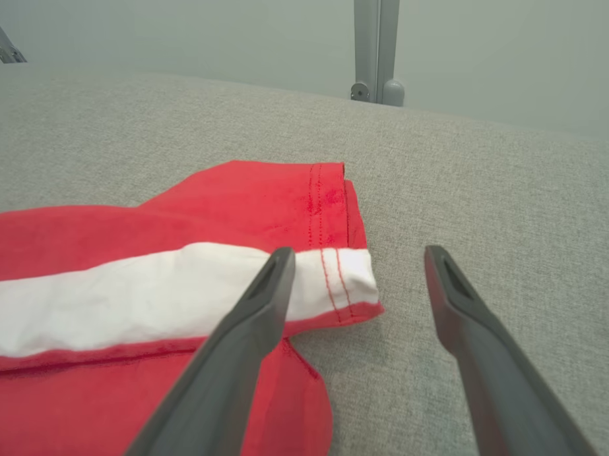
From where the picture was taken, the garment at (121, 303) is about 13.7 cm away.
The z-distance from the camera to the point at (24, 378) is 14.1 cm.
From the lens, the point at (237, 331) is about 7.8 cm away.
